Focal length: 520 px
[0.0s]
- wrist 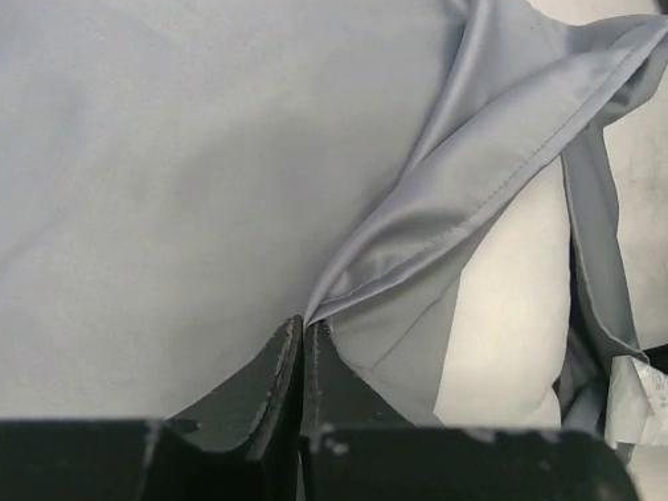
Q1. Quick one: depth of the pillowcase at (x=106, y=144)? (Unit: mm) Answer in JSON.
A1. {"answer_mm": 239}

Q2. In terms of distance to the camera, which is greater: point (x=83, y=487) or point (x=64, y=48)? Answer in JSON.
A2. {"answer": "point (x=64, y=48)"}

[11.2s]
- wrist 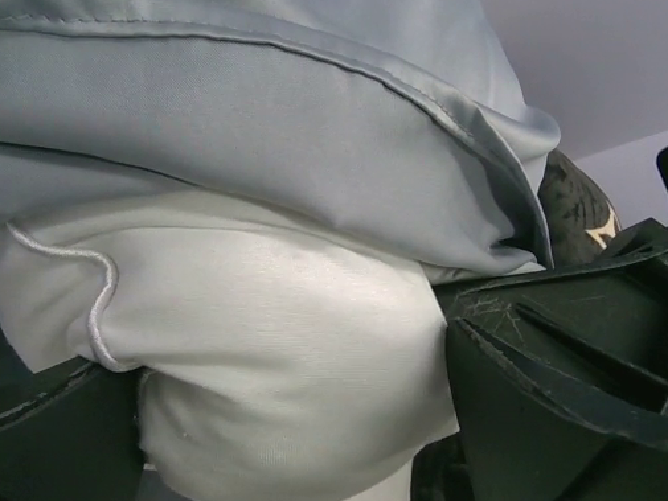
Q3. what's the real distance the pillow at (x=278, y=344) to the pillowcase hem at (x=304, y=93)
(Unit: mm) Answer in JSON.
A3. {"answer_mm": 51}

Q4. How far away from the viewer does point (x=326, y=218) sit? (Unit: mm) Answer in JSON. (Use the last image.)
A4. {"answer_mm": 111}

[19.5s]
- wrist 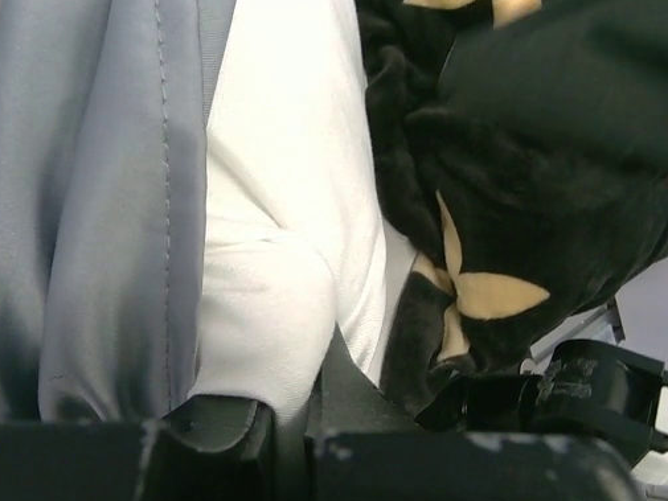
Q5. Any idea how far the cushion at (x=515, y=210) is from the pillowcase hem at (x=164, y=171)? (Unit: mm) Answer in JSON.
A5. {"answer_mm": 311}

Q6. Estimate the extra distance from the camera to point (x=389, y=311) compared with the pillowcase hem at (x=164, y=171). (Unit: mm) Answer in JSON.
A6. {"answer_mm": 292}

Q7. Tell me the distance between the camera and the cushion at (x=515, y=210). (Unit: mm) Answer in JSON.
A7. {"answer_mm": 382}

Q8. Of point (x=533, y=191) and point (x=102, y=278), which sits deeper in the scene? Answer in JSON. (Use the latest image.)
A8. {"answer": "point (x=533, y=191)"}

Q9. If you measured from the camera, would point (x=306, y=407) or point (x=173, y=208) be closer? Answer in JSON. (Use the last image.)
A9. {"answer": "point (x=306, y=407)"}

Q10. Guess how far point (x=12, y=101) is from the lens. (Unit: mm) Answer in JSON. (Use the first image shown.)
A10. {"answer_mm": 242}

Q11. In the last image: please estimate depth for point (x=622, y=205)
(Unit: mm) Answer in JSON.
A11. {"answer_mm": 390}

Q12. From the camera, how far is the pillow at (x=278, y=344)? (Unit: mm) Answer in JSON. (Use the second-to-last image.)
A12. {"answer_mm": 106}

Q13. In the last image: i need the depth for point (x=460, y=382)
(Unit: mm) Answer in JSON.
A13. {"answer_mm": 423}

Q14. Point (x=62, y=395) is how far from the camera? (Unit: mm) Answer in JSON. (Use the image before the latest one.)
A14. {"answer_mm": 89}

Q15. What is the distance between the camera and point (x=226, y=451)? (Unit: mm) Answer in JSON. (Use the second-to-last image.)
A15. {"answer_mm": 111}

